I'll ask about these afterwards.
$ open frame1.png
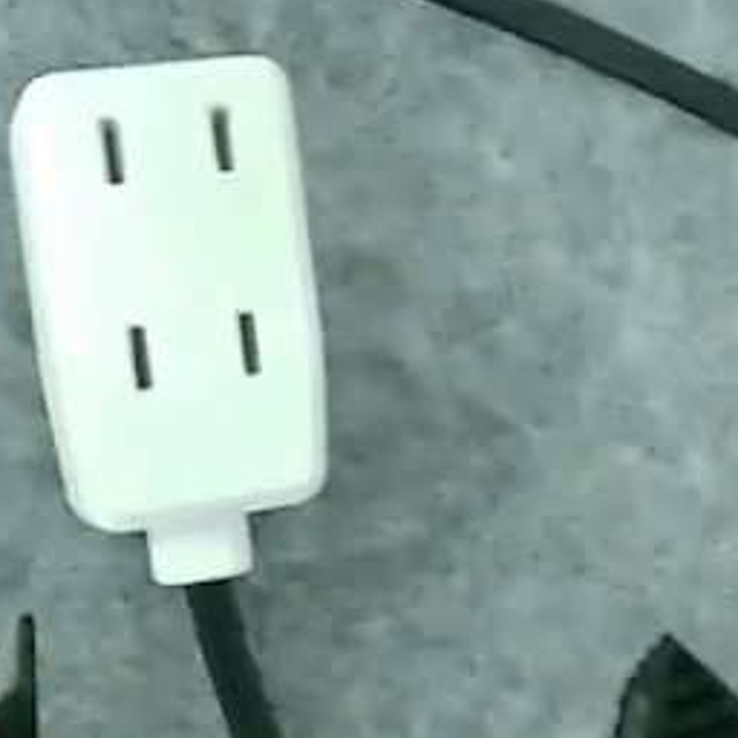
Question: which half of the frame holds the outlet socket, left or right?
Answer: left

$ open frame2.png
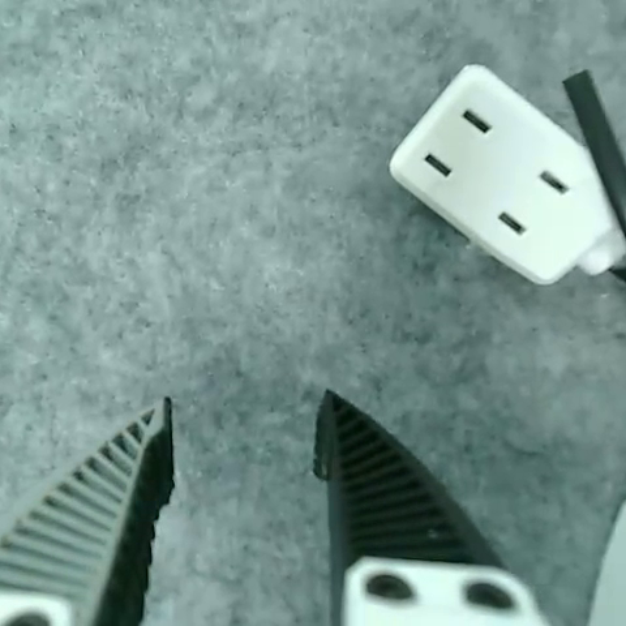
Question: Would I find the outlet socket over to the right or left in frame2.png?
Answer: right

